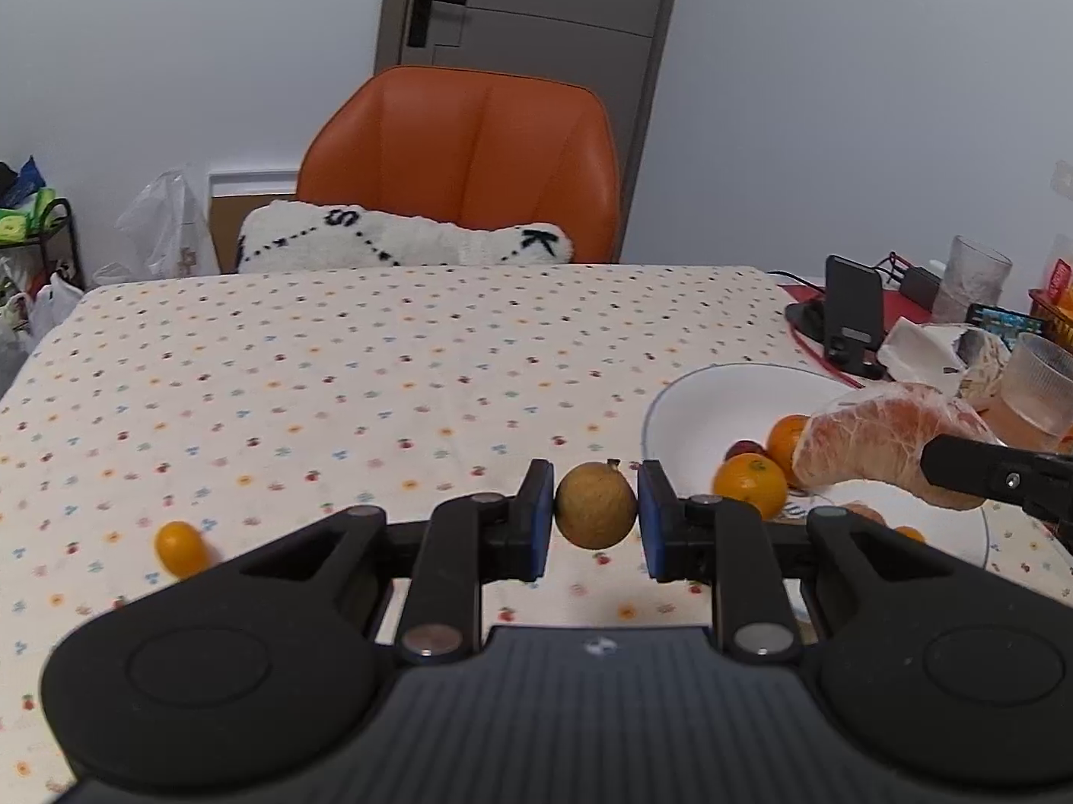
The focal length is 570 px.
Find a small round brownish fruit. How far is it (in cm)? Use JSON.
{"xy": [595, 505], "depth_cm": 13.4}
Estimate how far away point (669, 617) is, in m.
0.230
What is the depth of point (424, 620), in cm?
6.4
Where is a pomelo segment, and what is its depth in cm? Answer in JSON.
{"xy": [883, 440], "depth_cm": 19.9}
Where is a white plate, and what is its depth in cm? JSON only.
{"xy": [685, 417], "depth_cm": 31.9}
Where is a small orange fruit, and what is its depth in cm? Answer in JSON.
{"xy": [180, 547], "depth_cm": 17.8}
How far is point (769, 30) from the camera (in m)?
1.229
